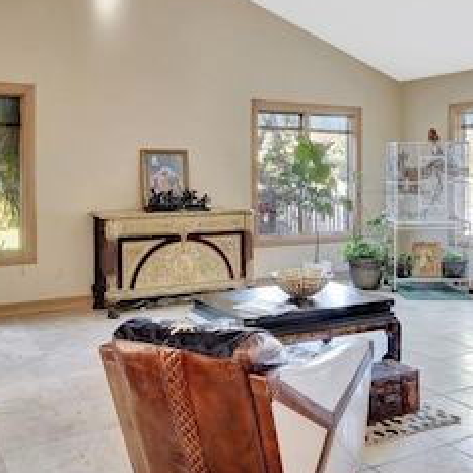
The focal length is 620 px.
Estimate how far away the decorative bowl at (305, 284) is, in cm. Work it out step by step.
Opposite edges: (277, 285), (329, 276)
Actual span ~ 32.3 cm
Span in the image = sqrt((329 - 277)**2 + (285 - 276)**2) = 53 px
Distance from the camera = focal length * actual span / span in the image = 620 * 32.3 / 53 = 377.8 cm
